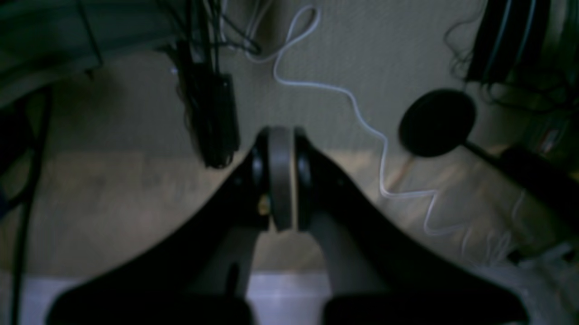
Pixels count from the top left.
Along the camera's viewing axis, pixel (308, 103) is 63.2 cm out.
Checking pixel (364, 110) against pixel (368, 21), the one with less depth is pixel (368, 21).
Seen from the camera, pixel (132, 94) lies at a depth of 55.2 cm.
